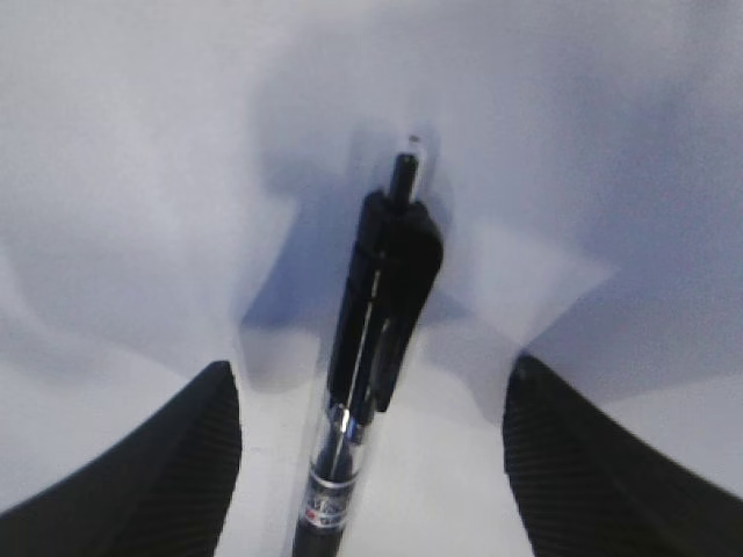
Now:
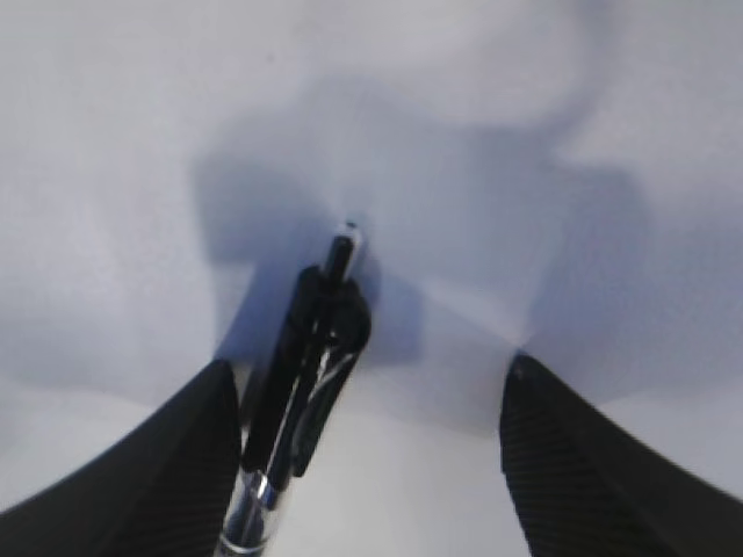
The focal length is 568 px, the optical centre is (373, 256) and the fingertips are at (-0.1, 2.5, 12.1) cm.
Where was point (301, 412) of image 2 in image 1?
[376, 344]
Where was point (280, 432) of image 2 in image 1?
[357, 365]
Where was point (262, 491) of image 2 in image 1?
[346, 426]
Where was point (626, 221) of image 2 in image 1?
out of view
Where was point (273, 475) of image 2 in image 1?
[355, 409]
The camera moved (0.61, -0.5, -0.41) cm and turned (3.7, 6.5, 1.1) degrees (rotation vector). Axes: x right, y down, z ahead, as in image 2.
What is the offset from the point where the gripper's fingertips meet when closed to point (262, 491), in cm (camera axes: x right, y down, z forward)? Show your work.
In image 1: (346, 426)
Lens distortion: small, but the parallax is too slight for a reliable depth
Estimated depth ≈ 12.1 cm
Right of the camera = (x - centre x) * depth / focal length = (262 - 373) * 12.1 / 568 = -2.4 cm
Down from the camera = (y - centre y) * depth / focal length = (491 - 256) * 12.1 / 568 = 5.0 cm
From the fingertips = (right, down, depth) - fingertips = (-2.4, 5.0, 12.1) - (-0.1, 2.5, 12.1) = (-2.3, 2.5, 0.0) cm
If I closed now, would that point be between the fingertips? no
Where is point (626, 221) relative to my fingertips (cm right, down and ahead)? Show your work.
In image 1: out of view, so can't triangulate
Estimated depth ≈ 10.3 cm
Right of the camera = (x - centre x) * depth / focal length = (626 - 373) * 10.3 / 568 = 4.6 cm
Down from the camera = (y - centre y) * depth / focal length = (221 - 256) * 10.3 / 568 = -0.6 cm
From the fingertips = (right, down, depth) - fingertips = (4.6, -0.6, 10.3) - (-0.1, 2.5, 12.1) = (4.7, -3.1, -1.8) cm
If I closed now, would that point be between the fingertips? no
